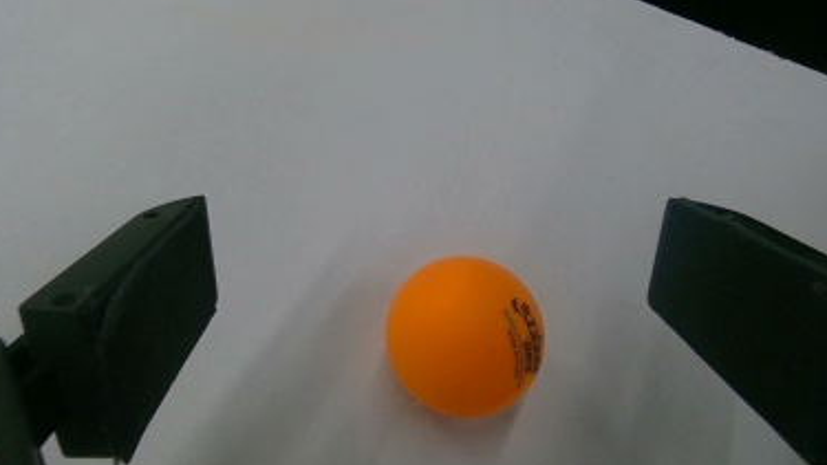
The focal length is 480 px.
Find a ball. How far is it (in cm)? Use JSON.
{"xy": [464, 338], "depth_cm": 10.7}
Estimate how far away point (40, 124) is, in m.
0.166
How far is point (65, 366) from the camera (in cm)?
6.2
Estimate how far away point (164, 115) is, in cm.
17.4
